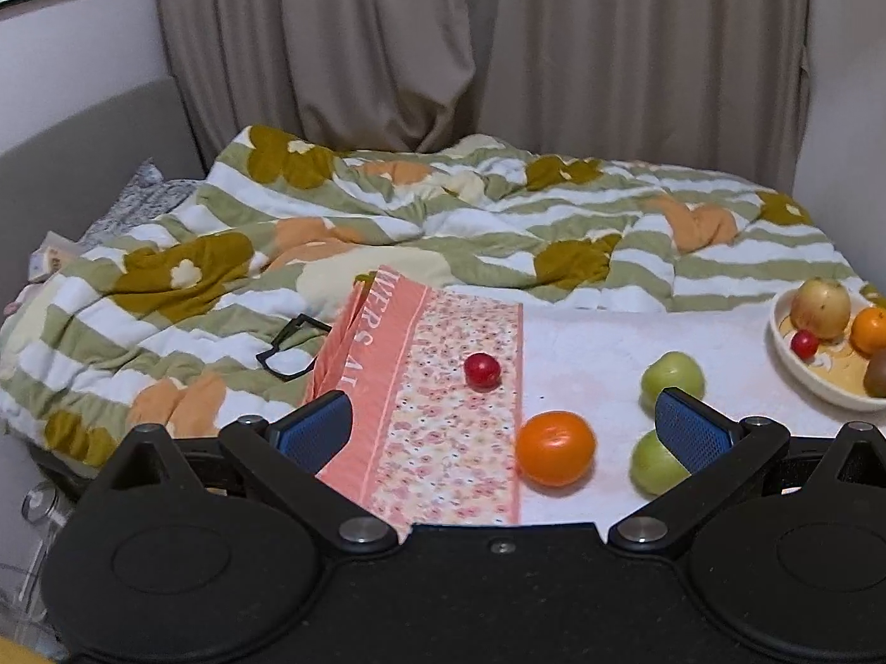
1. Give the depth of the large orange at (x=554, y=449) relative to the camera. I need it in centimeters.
Roughly 31 centimeters
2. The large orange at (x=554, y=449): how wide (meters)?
Roughly 0.06 meters
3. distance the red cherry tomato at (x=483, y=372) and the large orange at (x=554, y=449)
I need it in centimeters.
Roughly 11 centimeters
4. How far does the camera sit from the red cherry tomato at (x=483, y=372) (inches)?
Roughly 16 inches
